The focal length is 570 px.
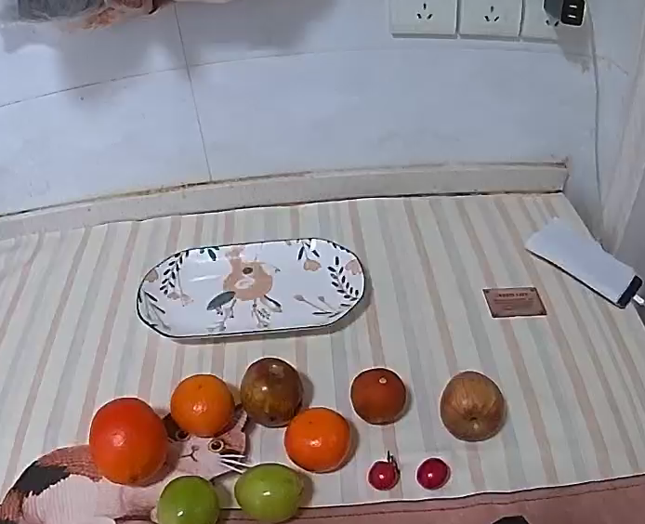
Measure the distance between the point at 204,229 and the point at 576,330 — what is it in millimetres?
529

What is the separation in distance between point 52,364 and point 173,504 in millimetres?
289

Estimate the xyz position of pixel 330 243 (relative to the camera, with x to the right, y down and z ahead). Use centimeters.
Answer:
(1.0, -2.3, 74.4)

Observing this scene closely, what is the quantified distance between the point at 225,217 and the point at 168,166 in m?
0.114

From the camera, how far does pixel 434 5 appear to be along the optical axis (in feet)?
2.248

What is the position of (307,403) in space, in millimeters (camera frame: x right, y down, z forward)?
(-15, 148, 593)

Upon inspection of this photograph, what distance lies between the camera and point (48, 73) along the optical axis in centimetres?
69.4

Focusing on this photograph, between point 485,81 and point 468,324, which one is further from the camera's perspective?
point 485,81

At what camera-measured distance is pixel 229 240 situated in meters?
0.809

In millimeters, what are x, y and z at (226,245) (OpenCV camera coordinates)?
(-127, -22, 757)

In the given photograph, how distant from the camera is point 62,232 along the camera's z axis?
0.851 m

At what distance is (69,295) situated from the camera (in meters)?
0.738

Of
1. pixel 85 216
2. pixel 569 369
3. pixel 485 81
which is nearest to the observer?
pixel 569 369

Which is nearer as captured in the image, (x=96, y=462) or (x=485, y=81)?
(x=96, y=462)

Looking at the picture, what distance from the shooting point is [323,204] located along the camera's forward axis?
0.859 meters

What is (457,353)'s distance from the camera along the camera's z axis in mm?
639

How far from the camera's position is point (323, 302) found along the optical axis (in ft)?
2.282

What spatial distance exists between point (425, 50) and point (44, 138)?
548mm

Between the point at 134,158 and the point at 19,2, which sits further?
the point at 134,158

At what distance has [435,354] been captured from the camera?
638mm

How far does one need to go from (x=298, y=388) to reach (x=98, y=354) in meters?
0.266

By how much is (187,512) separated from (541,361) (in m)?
0.422

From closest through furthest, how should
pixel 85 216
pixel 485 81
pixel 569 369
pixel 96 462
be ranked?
1. pixel 96 462
2. pixel 569 369
3. pixel 485 81
4. pixel 85 216
